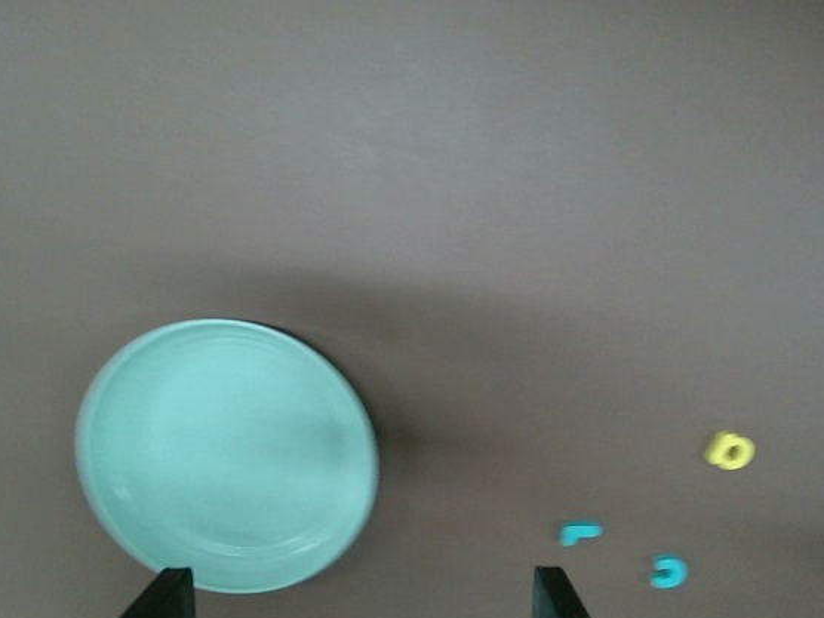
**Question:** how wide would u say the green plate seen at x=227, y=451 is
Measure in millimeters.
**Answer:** 199 millimeters

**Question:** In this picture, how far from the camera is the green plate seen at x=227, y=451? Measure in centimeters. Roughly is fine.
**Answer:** 41 centimeters

